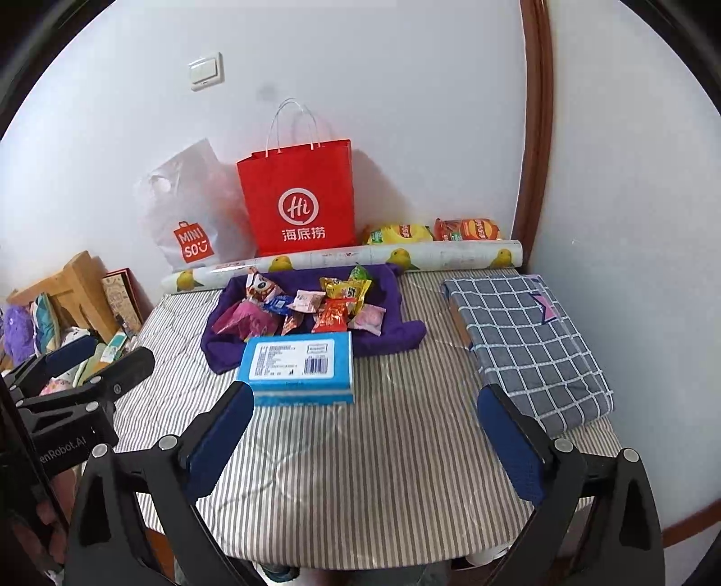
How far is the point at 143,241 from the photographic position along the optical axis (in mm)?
643

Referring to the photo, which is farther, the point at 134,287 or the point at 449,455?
the point at 134,287

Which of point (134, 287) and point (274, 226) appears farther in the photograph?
point (134, 287)

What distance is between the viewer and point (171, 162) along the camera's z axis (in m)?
0.383

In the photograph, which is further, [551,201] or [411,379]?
[551,201]

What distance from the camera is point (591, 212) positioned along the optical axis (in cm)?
42.4

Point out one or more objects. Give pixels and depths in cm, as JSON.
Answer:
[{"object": "purple cloth", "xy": [392, 334], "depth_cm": 41.4}, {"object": "blue box", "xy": [300, 368], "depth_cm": 34.2}]

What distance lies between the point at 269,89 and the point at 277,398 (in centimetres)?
62.8

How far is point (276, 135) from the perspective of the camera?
530 millimetres

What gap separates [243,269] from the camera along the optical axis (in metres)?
0.551

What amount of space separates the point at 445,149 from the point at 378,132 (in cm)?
16.8

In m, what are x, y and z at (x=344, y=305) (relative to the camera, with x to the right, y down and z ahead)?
(-0.036, -0.001, 0.448)

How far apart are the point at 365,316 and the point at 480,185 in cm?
48.6

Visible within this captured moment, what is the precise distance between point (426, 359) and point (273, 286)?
30.1cm

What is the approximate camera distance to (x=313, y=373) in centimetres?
33.6

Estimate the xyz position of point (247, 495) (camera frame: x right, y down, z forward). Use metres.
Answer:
(-0.145, 0.232, 0.259)

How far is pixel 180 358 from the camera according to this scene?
430mm

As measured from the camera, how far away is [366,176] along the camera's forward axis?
61.7cm
